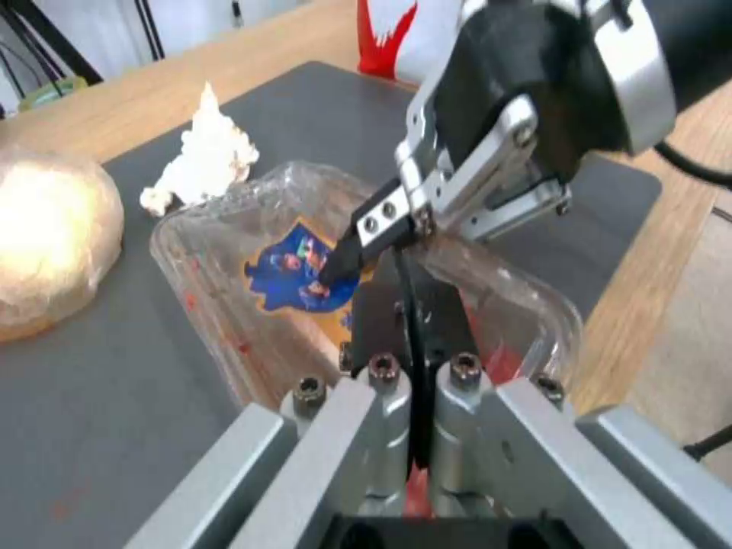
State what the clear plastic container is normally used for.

It is normally used to hold and protect food or other small goods.

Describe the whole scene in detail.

Two metallic robot grippers are working over a clear plastic container with a blue and orange label, which sits on a dark grey mat on a wooden table. A crumpled white tissue lies behind the container, and a rounded object that looks wrapped in clear plastic is on the left. Red marks are visible on the container, and there is something white and red at the back of the table.

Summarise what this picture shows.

Robot grippers reach over a clear plastic container with a colourful label on a dark mat, with a crumpled white tissue and a rounded, plastic-wrapped object nearby.

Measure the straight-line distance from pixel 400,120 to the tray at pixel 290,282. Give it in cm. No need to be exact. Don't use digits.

nineteen centimetres

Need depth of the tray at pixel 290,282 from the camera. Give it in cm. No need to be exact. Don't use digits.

twenty-one centimetres

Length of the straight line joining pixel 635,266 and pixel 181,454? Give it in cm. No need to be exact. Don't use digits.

twenty-four centimetres

